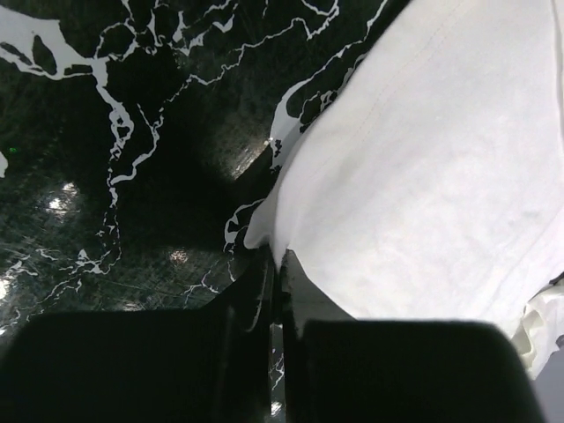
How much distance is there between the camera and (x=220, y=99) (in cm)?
10.7

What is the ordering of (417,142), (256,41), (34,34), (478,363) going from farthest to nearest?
1. (417,142)
2. (256,41)
3. (34,34)
4. (478,363)

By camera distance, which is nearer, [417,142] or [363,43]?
[363,43]

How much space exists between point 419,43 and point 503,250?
205 millimetres

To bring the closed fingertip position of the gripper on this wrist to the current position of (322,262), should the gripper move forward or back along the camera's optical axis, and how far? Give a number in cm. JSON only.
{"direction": "forward", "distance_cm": 2.9}

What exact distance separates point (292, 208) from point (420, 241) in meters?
0.10

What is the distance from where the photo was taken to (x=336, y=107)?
0.13m

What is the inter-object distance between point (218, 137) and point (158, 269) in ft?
0.19

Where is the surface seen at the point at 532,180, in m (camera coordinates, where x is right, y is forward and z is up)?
(0.168, 0.229, 0.023)

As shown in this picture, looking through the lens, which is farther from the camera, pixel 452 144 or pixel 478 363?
pixel 452 144

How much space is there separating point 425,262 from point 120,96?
201 mm

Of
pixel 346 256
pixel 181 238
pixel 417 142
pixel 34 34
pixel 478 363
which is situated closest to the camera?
pixel 478 363

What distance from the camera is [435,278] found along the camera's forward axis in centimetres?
24.4

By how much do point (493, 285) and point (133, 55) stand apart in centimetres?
32.1

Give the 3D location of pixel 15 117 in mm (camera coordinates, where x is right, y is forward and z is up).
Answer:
(-68, 86, 25)

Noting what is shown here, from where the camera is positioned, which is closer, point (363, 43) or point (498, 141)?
point (363, 43)

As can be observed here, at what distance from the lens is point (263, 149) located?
0.12 meters

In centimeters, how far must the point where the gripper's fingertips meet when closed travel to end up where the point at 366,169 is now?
5.7

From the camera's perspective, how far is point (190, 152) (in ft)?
0.37

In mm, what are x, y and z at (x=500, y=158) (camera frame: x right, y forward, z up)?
(128, 201, 33)

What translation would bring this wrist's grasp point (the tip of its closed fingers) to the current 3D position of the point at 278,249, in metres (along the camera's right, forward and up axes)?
(-0.001, 0.006, 0.004)

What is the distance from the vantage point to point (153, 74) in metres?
0.10

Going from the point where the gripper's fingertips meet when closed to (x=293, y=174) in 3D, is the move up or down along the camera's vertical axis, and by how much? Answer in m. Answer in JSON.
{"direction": "up", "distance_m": 0.036}

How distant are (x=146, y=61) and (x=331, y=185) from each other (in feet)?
0.29

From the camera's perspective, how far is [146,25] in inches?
3.46

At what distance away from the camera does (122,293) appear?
0.428 feet

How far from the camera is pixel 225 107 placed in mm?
109
